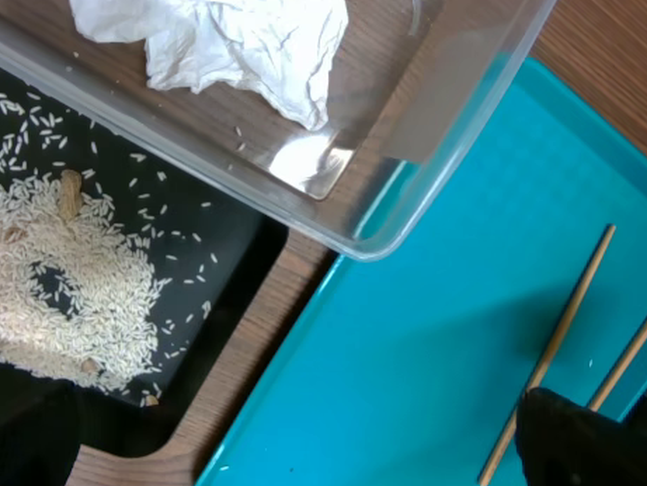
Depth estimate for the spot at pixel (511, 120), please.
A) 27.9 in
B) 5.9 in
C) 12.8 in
C
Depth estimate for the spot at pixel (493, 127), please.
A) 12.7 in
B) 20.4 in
A
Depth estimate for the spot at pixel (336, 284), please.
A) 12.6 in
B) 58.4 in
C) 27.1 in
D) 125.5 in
A
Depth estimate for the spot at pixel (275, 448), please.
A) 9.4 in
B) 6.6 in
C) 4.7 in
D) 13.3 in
D
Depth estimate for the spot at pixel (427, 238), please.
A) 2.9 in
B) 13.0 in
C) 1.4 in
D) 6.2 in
B
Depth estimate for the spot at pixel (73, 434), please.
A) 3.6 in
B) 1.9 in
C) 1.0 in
A
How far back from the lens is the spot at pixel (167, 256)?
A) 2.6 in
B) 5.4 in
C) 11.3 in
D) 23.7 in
C
